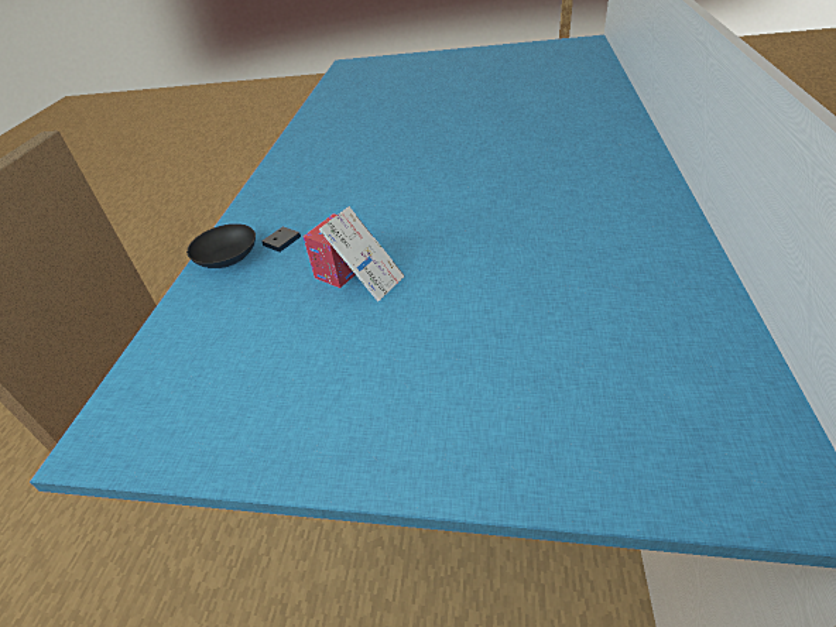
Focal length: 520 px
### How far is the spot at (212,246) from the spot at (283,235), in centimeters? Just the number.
16.3

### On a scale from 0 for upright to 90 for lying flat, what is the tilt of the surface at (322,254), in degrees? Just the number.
0

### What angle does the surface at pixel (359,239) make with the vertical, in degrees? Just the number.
42

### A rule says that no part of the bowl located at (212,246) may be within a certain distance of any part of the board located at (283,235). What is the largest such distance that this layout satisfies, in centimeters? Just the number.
1.7

